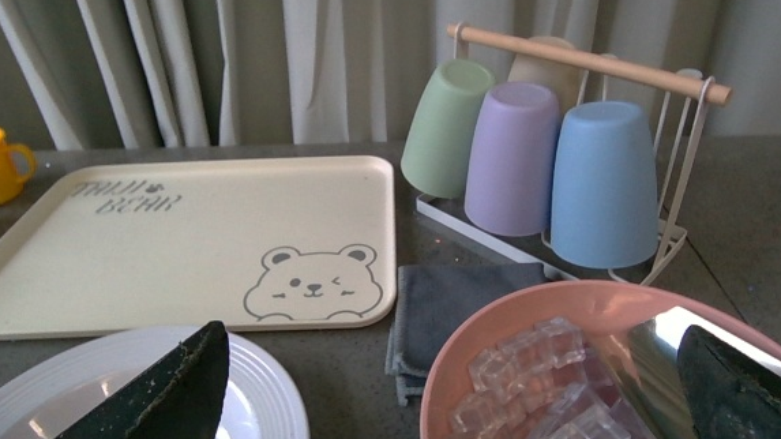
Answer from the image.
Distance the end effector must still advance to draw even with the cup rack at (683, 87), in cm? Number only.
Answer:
30.1
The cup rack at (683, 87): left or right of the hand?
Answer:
right
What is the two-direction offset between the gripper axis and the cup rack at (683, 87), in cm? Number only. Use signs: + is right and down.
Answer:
[18.5, 4.2]
